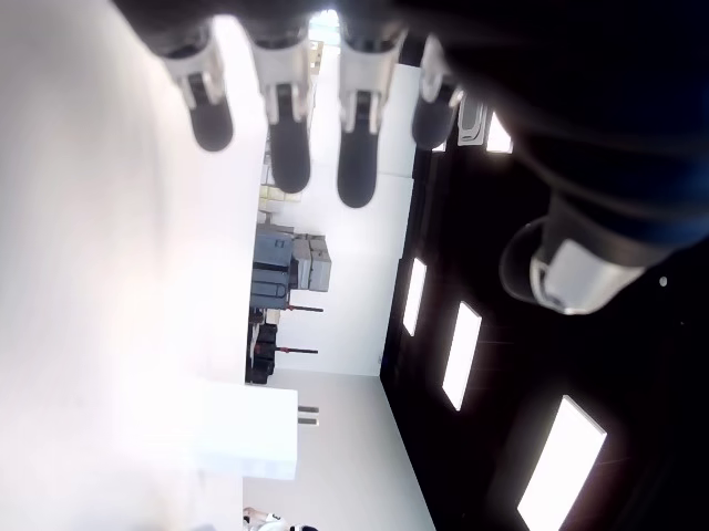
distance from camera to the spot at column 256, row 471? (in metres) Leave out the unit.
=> 0.182
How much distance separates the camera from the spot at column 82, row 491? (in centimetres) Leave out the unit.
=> 7.6
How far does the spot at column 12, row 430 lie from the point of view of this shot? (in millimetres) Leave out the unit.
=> 52
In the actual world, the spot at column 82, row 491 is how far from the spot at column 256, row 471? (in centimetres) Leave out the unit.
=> 11.5
